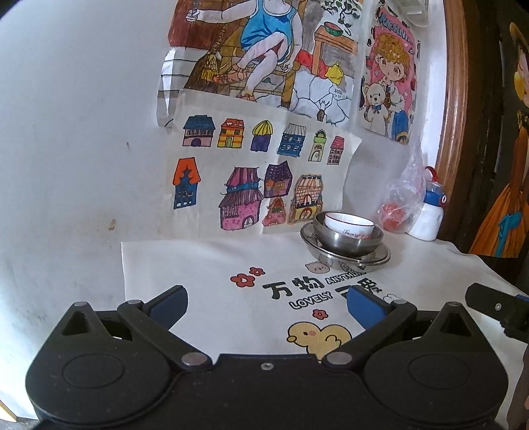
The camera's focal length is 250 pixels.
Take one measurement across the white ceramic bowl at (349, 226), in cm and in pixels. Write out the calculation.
True size ≈ 8.4 cm
Edges: (324, 218), (372, 232)
Size in the image = √((372 − 324)² + (232 − 218)²) = 50 px
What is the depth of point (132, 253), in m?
0.321
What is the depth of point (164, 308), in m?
0.107
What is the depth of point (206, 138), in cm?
35.2
